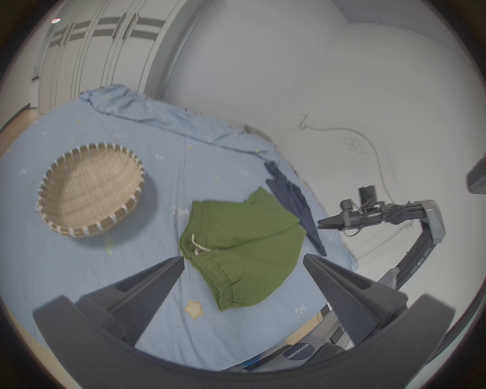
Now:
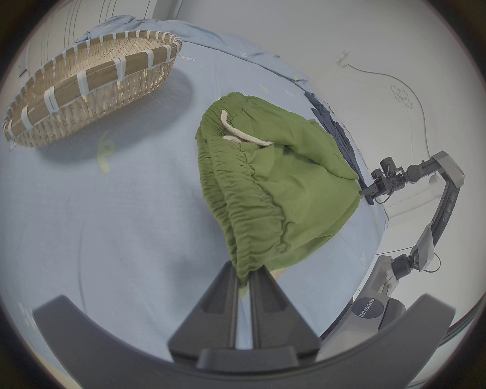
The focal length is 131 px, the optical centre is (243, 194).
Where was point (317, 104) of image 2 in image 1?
[274, 172]
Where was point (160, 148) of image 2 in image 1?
[136, 245]
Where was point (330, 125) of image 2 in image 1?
[284, 192]
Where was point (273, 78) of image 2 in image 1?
[233, 158]
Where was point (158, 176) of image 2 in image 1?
[135, 261]
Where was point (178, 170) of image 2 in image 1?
[145, 258]
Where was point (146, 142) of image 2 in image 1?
[129, 241]
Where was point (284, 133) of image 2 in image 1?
[203, 235]
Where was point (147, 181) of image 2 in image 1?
[130, 263]
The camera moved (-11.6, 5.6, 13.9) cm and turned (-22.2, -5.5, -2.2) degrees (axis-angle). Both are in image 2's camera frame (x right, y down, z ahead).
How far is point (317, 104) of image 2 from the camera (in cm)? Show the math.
Same point in image 1: (274, 172)
Lens distortion: too large to triangulate
Depth ≈ 57.4 cm
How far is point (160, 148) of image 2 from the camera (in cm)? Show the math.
Same point in image 1: (136, 245)
Lens distortion: too large to triangulate
Depth ≈ 12.1 cm
